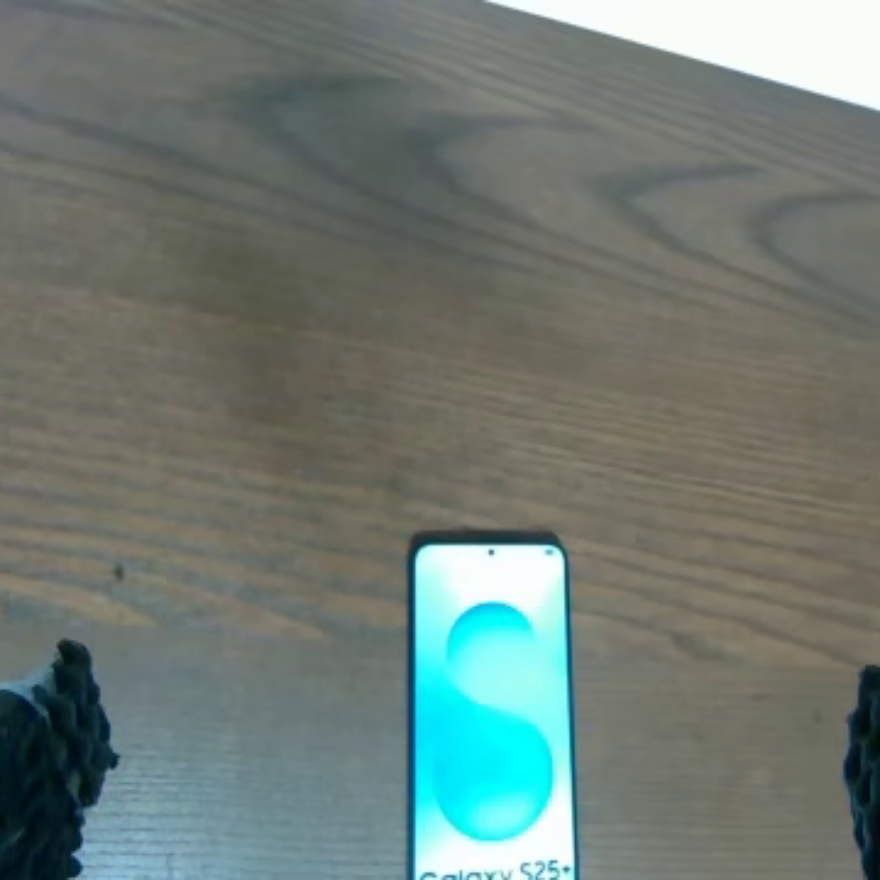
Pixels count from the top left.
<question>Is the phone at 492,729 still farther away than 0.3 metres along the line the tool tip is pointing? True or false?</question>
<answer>False.</answer>
